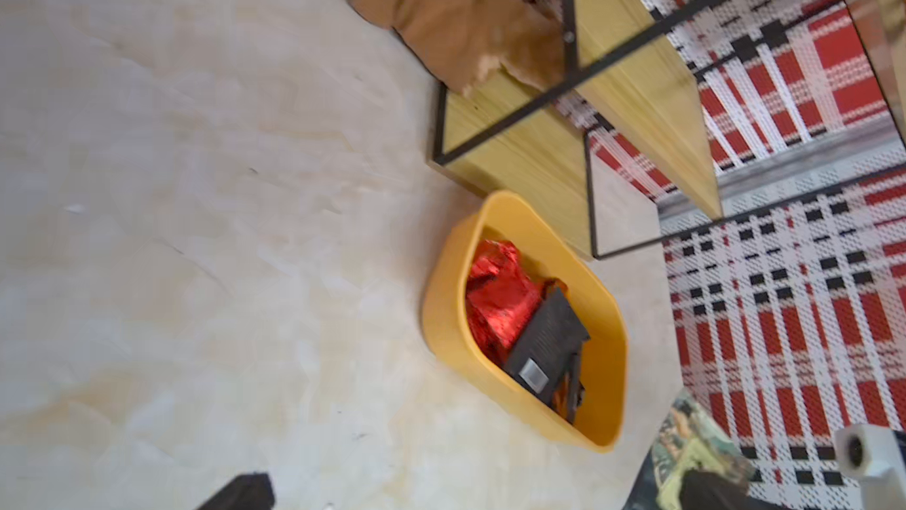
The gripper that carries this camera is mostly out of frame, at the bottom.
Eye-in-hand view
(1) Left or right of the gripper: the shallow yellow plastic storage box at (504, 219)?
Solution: right
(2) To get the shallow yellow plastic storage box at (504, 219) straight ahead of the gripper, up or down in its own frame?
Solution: down
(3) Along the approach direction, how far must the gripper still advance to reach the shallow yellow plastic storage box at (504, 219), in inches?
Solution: 13.4
